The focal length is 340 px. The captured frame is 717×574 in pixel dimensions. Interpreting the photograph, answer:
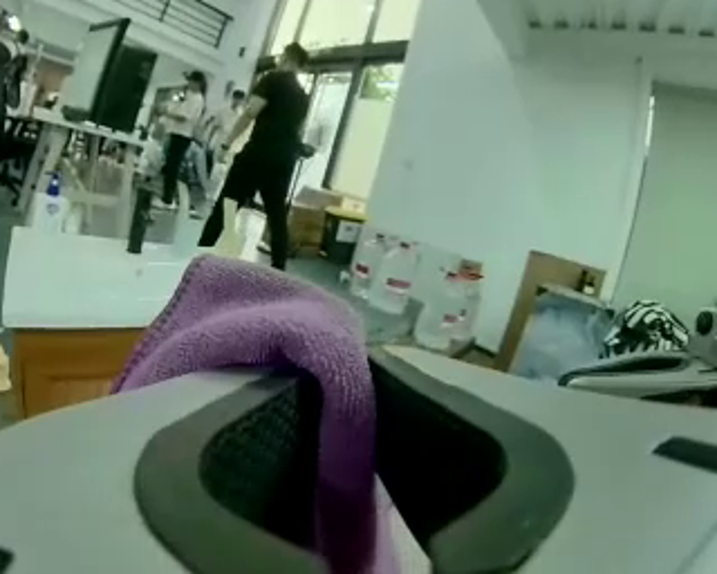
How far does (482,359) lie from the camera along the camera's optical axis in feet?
9.005

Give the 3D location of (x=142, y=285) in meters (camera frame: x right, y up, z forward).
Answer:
(-0.464, -0.020, 0.671)

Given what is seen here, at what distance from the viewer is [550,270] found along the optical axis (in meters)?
2.575

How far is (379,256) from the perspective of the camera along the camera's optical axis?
2618mm

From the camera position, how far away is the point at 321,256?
11.760 feet

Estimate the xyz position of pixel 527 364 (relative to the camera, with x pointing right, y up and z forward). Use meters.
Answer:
(1.118, -0.556, 2.249)

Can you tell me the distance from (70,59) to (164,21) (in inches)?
71.89

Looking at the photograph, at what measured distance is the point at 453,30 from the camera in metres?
2.768

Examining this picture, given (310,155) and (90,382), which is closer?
(90,382)

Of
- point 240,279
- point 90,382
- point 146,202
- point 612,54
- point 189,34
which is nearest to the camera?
point 240,279

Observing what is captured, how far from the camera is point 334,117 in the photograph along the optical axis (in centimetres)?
406.1

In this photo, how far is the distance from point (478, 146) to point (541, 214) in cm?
82.6

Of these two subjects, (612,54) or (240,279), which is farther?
(612,54)

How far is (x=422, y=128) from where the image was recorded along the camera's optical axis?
3.119 metres

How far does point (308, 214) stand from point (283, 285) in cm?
347.7

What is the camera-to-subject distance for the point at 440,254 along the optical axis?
2636 mm

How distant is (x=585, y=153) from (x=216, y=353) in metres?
3.065

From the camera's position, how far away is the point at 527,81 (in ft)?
8.071

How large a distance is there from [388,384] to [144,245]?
0.993m

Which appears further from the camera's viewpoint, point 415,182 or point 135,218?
point 415,182

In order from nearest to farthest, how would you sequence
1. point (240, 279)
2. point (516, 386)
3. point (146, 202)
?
point (516, 386), point (240, 279), point (146, 202)

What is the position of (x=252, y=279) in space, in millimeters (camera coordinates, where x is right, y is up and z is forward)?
(-36, 2, 115)

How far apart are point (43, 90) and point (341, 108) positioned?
4.888 meters
